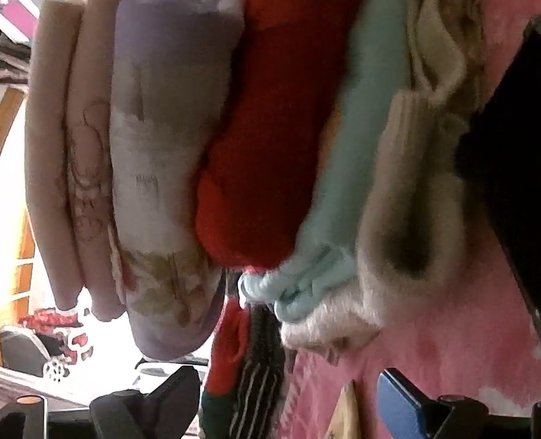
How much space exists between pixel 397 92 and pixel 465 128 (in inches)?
1.46

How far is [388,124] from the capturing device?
164 mm

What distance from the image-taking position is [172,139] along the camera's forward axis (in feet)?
0.601

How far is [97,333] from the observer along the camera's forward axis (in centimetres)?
335.8

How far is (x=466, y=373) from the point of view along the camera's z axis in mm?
148

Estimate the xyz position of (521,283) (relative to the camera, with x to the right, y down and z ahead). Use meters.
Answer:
(0.081, 0.019, 0.127)

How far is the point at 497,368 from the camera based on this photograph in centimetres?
13.0

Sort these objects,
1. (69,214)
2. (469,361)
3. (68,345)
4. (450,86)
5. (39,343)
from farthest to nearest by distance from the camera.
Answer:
(68,345)
(39,343)
(69,214)
(450,86)
(469,361)

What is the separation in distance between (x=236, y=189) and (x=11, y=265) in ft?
11.975

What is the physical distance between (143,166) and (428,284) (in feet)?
0.413

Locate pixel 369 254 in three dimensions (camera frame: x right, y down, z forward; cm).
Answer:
(3.4, 1.2, 15.0)

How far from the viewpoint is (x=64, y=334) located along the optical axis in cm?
286.9

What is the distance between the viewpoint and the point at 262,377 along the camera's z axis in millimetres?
455

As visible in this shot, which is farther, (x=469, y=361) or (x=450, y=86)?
(x=450, y=86)

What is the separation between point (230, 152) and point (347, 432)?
0.560 feet

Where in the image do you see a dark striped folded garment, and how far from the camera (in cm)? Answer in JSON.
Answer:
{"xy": [251, 405], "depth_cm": 45.4}

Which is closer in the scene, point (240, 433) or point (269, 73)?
point (269, 73)

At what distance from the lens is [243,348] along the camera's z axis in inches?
19.05

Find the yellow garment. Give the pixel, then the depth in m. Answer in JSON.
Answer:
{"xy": [344, 435], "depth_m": 0.240}
